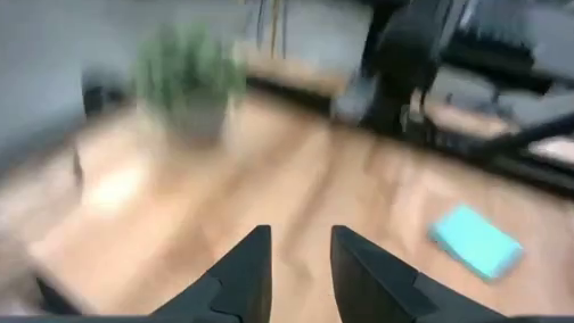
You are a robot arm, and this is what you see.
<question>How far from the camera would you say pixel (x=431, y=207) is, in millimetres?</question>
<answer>Roughly 462 mm.</answer>
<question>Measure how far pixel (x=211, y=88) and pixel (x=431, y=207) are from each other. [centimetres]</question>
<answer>Roughly 30.7 cm.</answer>
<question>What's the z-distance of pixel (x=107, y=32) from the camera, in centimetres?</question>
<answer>Roughly 281.4 cm.</answer>
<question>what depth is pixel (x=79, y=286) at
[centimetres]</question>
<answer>Roughly 31.1 cm.</answer>
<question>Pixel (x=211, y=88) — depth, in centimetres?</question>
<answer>Roughly 45.0 cm.</answer>
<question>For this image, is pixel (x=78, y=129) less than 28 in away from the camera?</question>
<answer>Yep.</answer>
